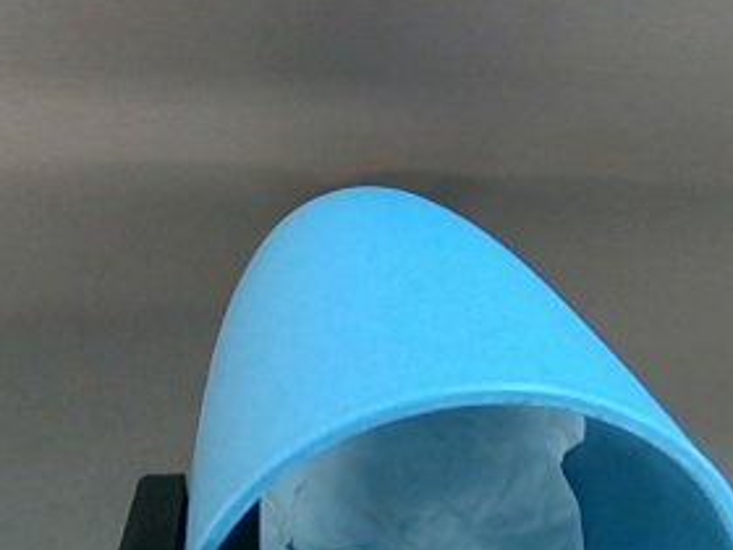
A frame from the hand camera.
Operator: Give a pixel on a blue cup, and its distance along the optical axis in m.
Robot: column 409, row 331, 0.149 m
Operator: Which has the lower depth value, point column 310, row 297 or point column 726, row 362?
Robot: Point column 310, row 297.
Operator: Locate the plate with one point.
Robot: Not in frame.
Operator: Is point column 221, row 402 more remote from the camera than point column 145, row 365?
Robot: No.
